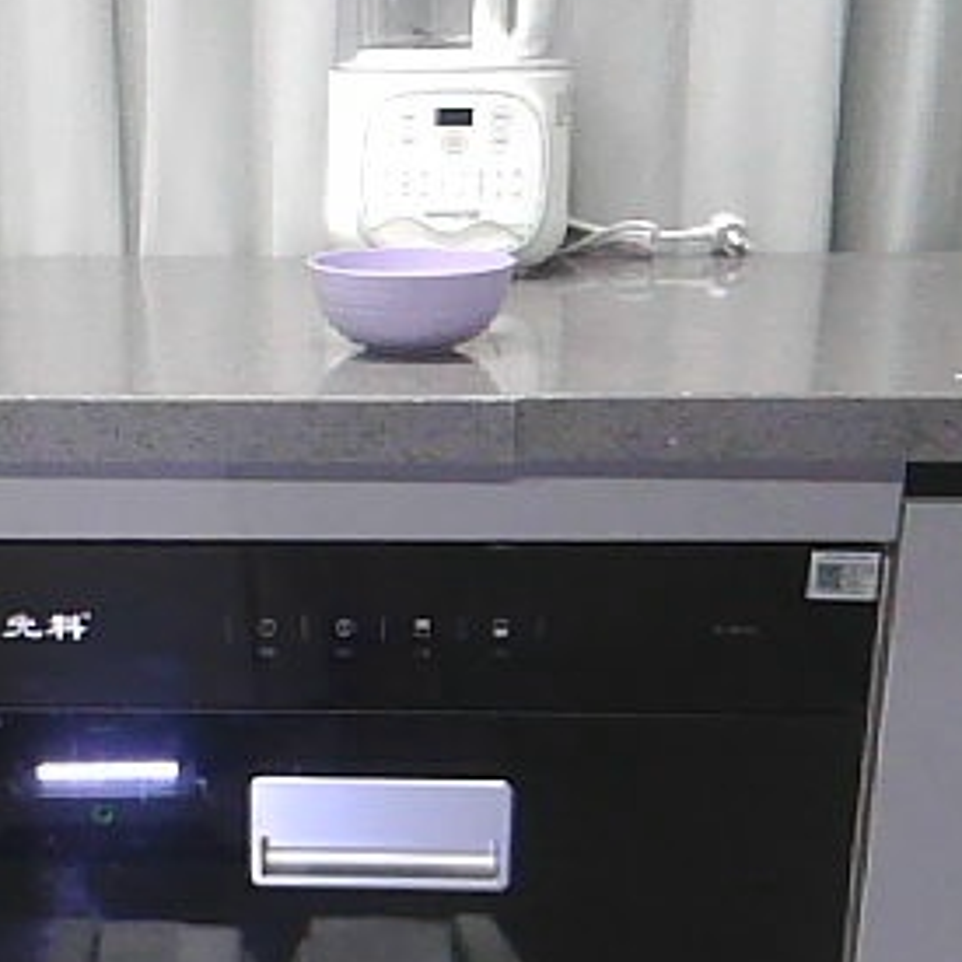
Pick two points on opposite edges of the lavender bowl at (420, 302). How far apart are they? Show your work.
Actual span ≈ 11.4 cm
Edge pixels: (320, 302), (501, 302)
Span in pixels = 501 − 320 = 181 px
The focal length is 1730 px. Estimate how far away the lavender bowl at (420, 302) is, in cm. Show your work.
Distance = focal length × actual span ÷ span in pixels = 1730 × 11.4 ÷ 181 = 109.0 cm
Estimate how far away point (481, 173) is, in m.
1.390
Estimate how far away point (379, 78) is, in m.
1.383
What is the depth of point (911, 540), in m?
1.027
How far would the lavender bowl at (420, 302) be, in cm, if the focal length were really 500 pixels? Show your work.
Distance = focal length × actual span ÷ span in pixels = 500 × 11.4 ÷ 181 = 31.5 cm
